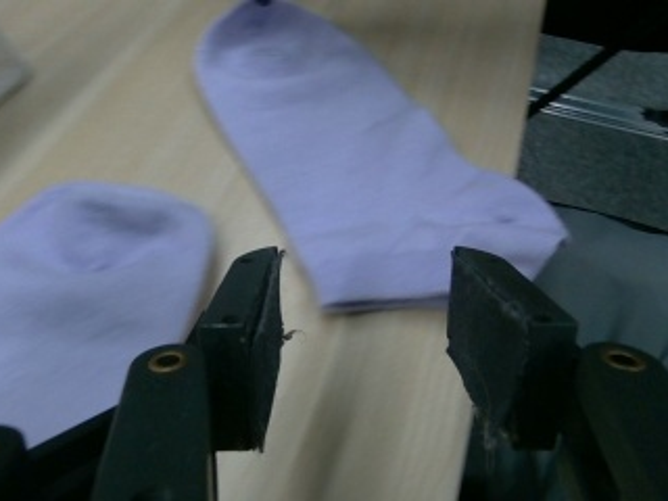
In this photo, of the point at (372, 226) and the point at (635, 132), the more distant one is the point at (635, 132).
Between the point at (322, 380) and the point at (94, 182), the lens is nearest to the point at (322, 380).
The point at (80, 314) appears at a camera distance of 15.2 centimetres.
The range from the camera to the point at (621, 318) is 20.4 centimetres.
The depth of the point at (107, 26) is 23.5 centimetres.
